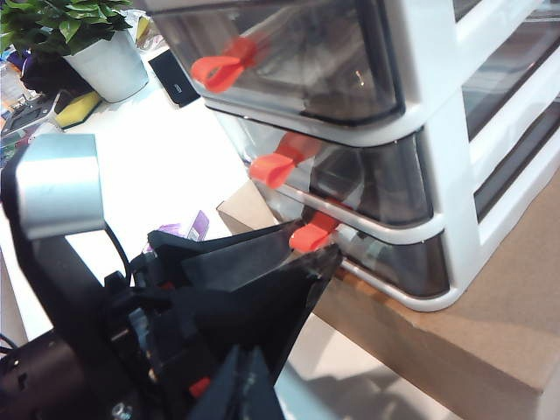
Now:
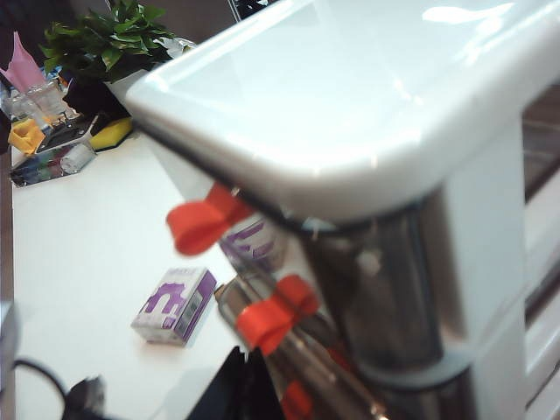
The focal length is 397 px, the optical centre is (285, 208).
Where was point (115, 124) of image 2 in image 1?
[80, 100]
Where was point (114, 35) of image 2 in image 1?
[69, 5]
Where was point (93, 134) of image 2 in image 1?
[57, 112]
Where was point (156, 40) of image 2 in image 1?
[112, 9]
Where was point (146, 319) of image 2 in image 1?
hidden
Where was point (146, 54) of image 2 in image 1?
[105, 22]
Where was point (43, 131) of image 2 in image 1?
[2, 116]
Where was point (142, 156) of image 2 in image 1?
[112, 127]
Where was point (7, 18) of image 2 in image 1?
out of view
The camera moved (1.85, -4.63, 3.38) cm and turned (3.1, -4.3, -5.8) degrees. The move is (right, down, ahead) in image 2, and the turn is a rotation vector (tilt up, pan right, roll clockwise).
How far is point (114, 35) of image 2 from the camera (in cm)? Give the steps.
Match in image 1: (69, 5)
Lens distortion: small
Without the rotation = (69, 5) rotated by (-3.1, 4.3, 5.8) degrees = (130, 20)
Shift in x = 130 - 114 = 16 px
Pixels from centre = 130 - 285 = -155 px
Depth = (focal length · move right - pixels from centre · move ahead) / shift = (397 · 1.85 - (-155) · 3.38) / 16 = (734.45 - (-523.9)) / 16 = 1258.35 / 16 = 78.6 cm
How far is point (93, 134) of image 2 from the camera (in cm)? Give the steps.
Match in image 1: (57, 112)
Lens distortion: small
Without the rotation = (57, 112) rotated by (-3.1, 4.3, 5.8) degrees = (107, 118)
Shift in y = 118 - 134 = -16 px
Pixels from centre = 118 - 208 = -90 px
Depth = (focal length · move down - pixels from centre · move ahead) / shift = (397 · (-4.63) - (-90) · 3.38) / (-16) = (-1838.11 - (-304.2)) / (-16) = -1533.91 / (-16) = 95.9 cm
